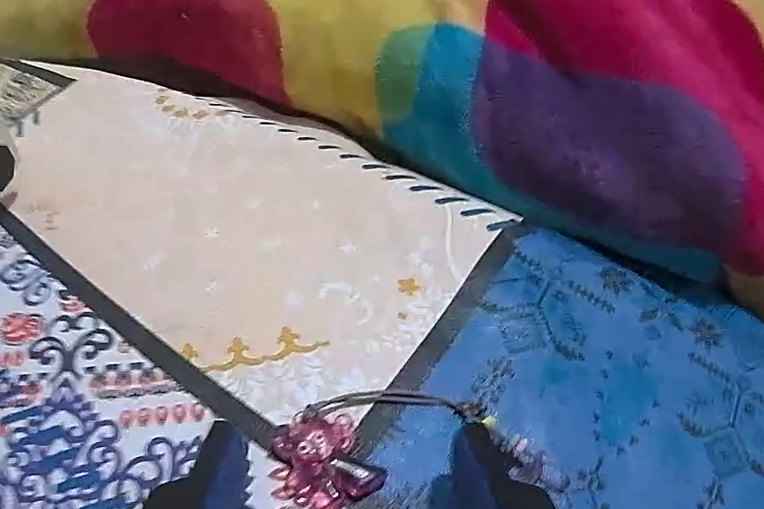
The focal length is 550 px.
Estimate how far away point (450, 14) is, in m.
0.227
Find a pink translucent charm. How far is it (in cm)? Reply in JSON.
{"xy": [321, 479], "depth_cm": 13.1}
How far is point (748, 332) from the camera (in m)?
0.162
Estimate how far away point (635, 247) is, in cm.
19.9
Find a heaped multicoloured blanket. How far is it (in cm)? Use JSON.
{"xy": [695, 96], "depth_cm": 17.7}
